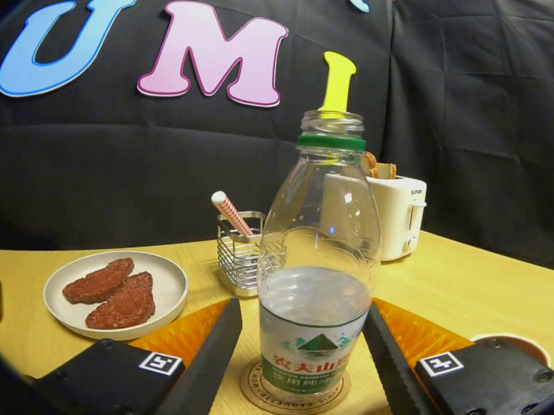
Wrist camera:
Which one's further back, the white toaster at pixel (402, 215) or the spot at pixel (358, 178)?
the white toaster at pixel (402, 215)

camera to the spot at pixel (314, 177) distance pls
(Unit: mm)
106mm

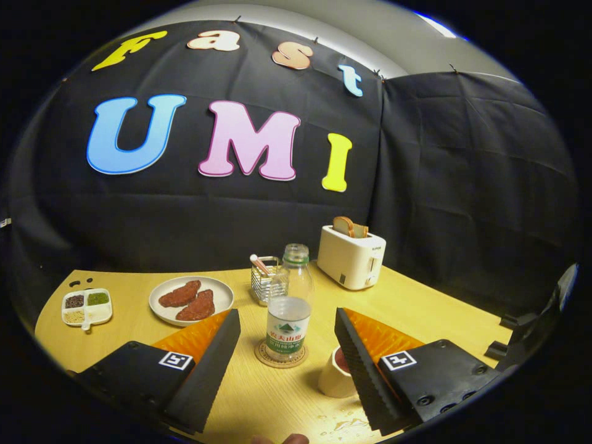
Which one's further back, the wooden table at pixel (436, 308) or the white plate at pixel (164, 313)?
the wooden table

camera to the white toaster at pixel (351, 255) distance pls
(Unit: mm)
531mm

